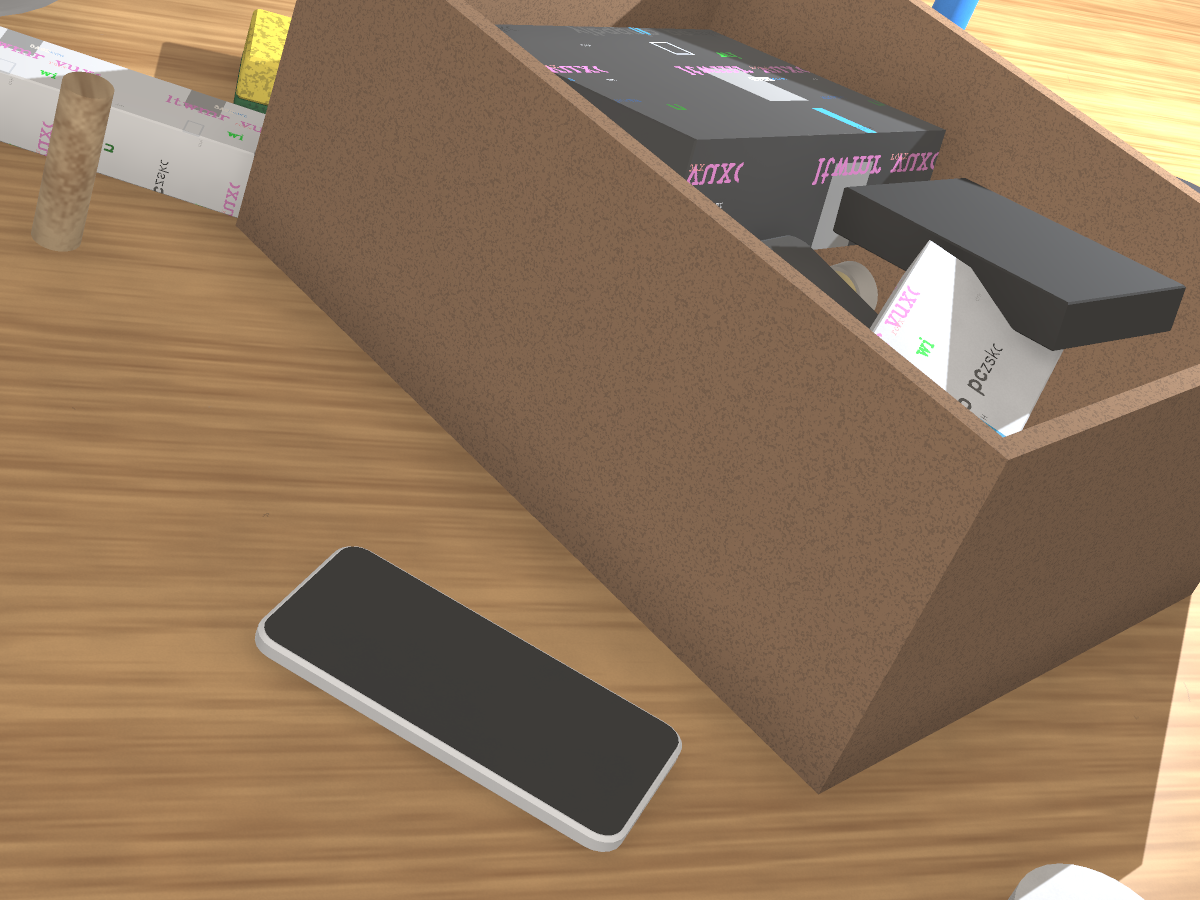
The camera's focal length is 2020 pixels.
How far is the cylinder at (72, 160) from the point at (948, 353) (inches)? No need to be exact.
15
Give the 3D distance separating the phone at (472, 696) and the box at (1015, 260). I need it in inches. No need to be exact.
12
Is the phone at (472, 696) more than 60 inches from where the picture was taken? Answer yes or no.
no
Between the point at (489, 46) and the point at (993, 624), what's the distance (inches)? No need to be exact.
12
how far apart the point at (947, 644) and the point at (1147, 292)
I need it in inches. No need to be exact.
8
At what distance from the camera does the cylinder at (72, 160) appear (inches)? No need to be exact.
35
